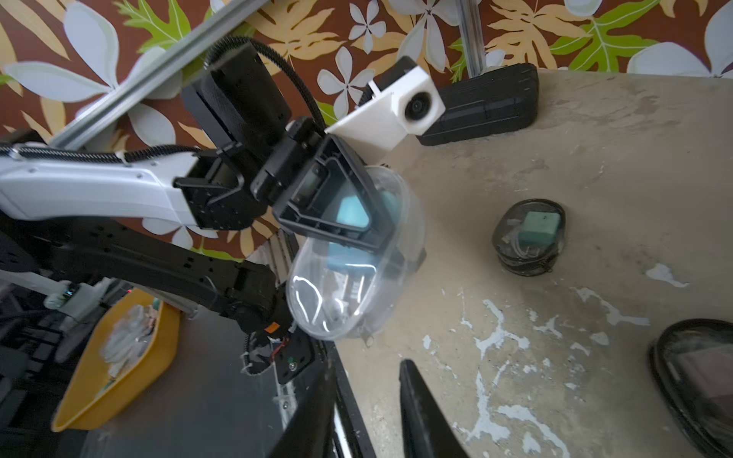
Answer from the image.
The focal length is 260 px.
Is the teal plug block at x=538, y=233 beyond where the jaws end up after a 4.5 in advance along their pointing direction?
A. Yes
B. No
A.
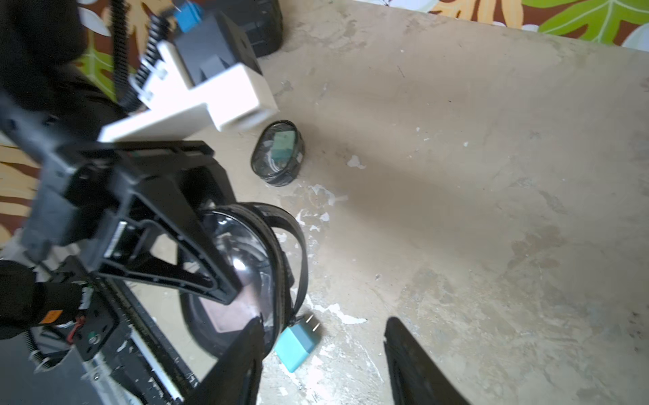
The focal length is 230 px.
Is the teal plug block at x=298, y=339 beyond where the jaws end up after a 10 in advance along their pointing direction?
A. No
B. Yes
A.
